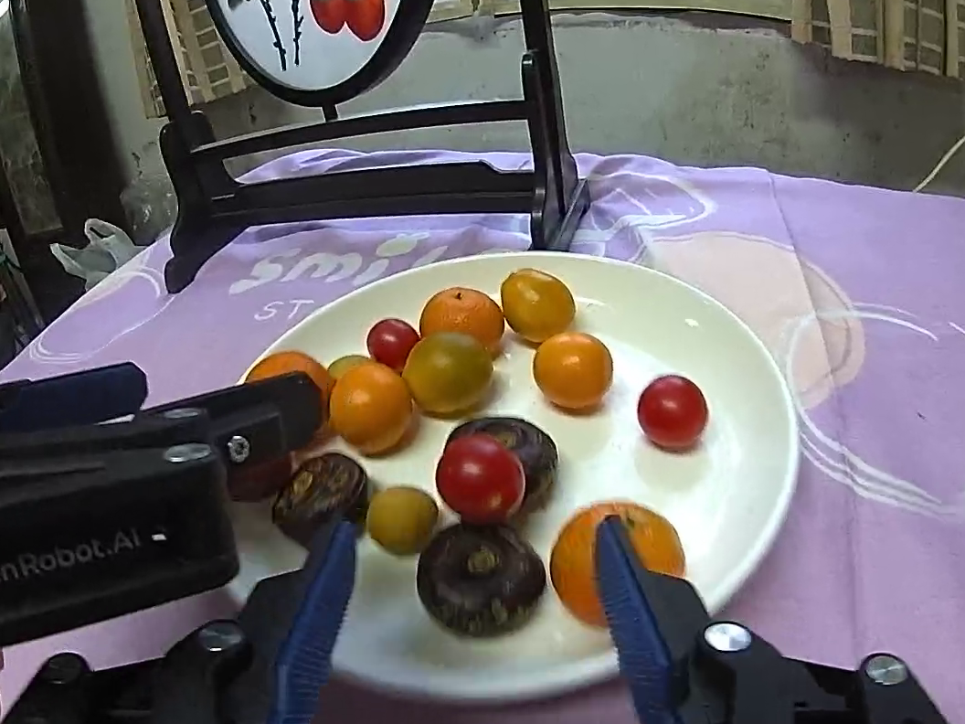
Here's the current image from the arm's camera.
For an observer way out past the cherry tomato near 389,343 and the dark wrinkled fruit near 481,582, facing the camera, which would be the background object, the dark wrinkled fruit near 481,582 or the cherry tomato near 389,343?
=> the dark wrinkled fruit
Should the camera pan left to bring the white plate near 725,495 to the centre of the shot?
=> no
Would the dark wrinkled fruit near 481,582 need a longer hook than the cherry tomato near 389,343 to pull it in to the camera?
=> no
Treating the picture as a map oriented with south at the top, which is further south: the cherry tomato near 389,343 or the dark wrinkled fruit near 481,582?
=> the cherry tomato
